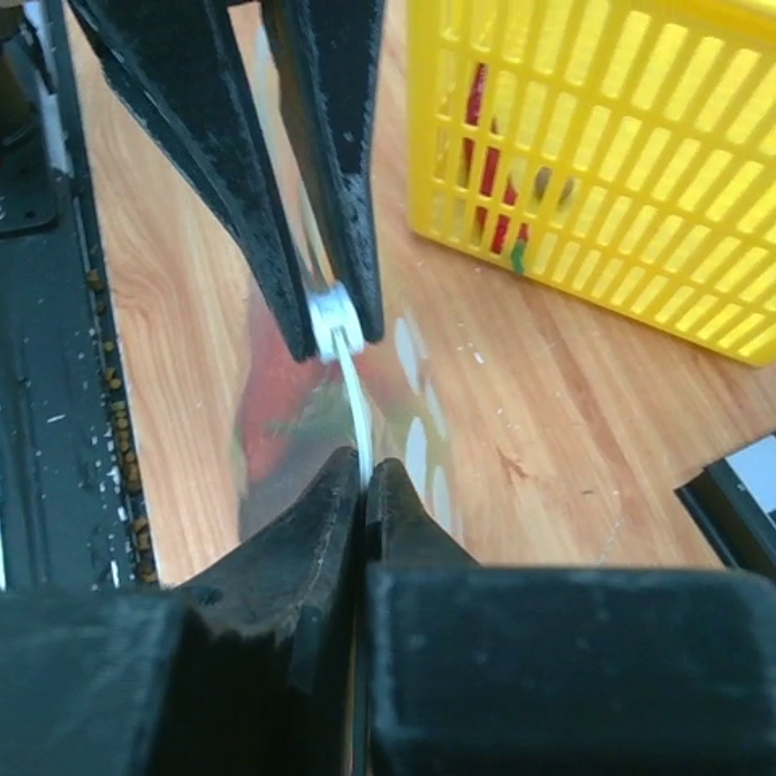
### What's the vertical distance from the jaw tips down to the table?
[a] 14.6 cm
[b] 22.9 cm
b

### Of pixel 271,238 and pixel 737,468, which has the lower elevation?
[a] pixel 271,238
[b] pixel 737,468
b

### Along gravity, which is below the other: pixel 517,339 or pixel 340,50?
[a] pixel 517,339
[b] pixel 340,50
a

